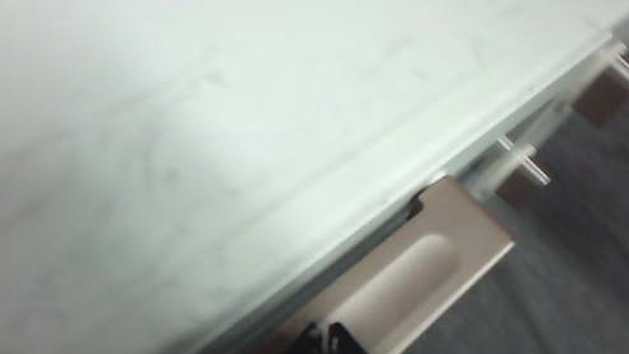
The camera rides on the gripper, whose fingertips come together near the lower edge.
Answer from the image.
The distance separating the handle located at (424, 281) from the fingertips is 30 mm.
